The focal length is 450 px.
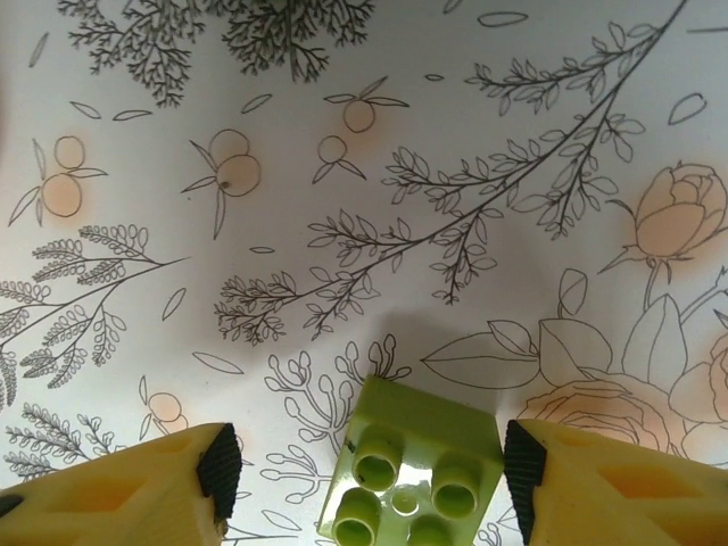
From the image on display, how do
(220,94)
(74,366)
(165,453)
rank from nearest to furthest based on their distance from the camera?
1. (165,453)
2. (220,94)
3. (74,366)

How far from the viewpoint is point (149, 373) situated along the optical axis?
4.60 inches

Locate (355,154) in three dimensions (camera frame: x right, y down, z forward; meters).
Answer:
(-0.003, -0.025, 0.095)

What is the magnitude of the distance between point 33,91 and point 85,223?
0.033 metres

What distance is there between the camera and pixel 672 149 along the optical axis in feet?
0.279

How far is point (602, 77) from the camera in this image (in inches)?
3.32

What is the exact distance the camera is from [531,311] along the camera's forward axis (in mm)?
96

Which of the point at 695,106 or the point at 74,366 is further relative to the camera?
the point at 74,366

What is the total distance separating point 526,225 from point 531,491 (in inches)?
2.03

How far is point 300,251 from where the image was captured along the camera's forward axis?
0.102m

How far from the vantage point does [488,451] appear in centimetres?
8.8

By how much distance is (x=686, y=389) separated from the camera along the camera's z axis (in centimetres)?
9.5

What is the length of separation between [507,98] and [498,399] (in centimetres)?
6.6

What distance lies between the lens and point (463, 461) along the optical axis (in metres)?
0.087

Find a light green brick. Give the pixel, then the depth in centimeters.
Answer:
[415,472], 8.9 centimeters

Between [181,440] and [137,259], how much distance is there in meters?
0.051

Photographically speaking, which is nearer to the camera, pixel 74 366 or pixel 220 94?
pixel 220 94

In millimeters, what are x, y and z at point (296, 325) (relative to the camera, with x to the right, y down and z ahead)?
(-17, 13, 107)
